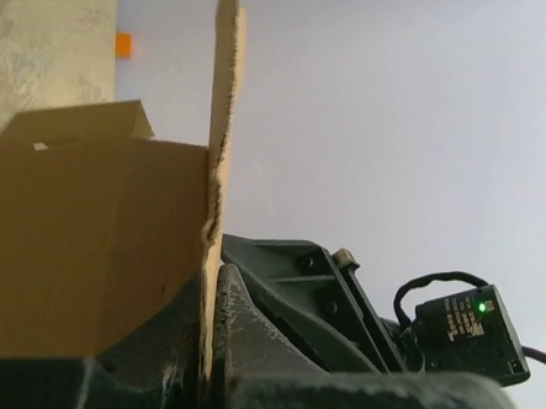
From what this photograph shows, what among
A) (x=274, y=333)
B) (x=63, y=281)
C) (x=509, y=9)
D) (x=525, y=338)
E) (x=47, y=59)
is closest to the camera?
(x=274, y=333)

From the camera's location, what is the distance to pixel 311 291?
26.8 centimetres

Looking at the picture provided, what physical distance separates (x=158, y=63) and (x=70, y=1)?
0.21 m

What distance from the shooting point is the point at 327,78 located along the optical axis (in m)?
0.72

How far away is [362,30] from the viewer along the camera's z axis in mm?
709

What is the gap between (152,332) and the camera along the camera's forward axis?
89 millimetres

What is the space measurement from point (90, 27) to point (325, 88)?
34.5 cm

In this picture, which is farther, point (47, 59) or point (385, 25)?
point (385, 25)

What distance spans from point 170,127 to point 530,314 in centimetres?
64.3

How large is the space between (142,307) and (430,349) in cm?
21.6

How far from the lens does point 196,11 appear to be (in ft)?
2.32

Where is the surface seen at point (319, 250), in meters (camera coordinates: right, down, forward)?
(0.027, 0.027, 0.283)

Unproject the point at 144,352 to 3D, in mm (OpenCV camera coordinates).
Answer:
(-21, 24, 78)

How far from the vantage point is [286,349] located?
8.4cm

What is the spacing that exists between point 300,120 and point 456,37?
25.4 centimetres

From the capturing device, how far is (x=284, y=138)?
746 millimetres

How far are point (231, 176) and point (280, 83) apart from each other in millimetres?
164

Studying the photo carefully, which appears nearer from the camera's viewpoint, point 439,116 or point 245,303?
point 245,303

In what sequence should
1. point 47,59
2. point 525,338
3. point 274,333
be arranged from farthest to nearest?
point 525,338 > point 47,59 > point 274,333

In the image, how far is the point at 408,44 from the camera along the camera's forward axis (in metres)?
0.71

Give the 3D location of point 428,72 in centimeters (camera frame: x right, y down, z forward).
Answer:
(22.8, -19.6, 71.7)

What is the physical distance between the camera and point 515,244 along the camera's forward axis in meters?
0.76
